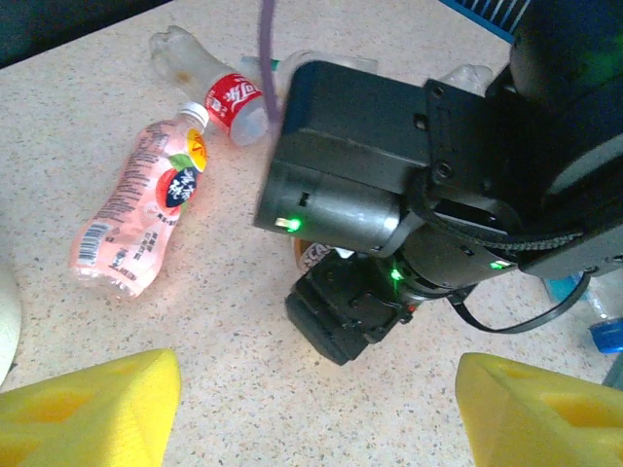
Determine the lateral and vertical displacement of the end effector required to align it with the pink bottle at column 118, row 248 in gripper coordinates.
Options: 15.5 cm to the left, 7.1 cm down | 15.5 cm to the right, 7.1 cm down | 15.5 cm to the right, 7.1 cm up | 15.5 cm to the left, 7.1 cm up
15.5 cm to the left, 7.1 cm down
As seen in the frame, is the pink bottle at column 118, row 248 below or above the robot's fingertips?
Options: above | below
above
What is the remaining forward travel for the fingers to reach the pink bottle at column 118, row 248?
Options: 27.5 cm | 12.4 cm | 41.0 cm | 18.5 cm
18.5 cm
